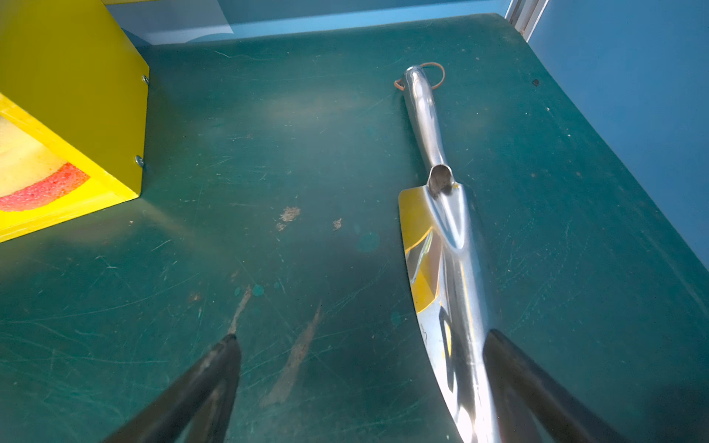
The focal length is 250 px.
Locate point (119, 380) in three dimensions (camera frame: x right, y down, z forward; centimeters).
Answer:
(-14.8, 10.4, 15.5)

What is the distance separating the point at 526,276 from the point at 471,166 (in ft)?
0.316

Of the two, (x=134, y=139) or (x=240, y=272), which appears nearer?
(x=240, y=272)

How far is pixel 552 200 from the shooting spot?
209mm

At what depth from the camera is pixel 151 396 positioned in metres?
0.150

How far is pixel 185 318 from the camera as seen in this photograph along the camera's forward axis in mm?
172

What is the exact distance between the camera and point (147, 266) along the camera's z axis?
0.190 meters

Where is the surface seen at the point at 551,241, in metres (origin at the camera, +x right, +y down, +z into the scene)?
(0.150, 0.029, 0.191)

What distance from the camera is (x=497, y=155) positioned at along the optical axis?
234 millimetres

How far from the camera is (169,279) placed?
0.608ft

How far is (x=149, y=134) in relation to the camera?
26.0cm

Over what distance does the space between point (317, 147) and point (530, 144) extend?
206mm

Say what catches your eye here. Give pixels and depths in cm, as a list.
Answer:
- shiny metal trowel (441, 230): 17.5 cm

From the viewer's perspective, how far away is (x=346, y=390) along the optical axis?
0.150 metres

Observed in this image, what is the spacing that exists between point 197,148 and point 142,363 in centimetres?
17.3

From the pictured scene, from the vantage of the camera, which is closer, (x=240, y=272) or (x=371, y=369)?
(x=371, y=369)

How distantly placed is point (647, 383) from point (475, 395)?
0.339 ft

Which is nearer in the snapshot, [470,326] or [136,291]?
[470,326]
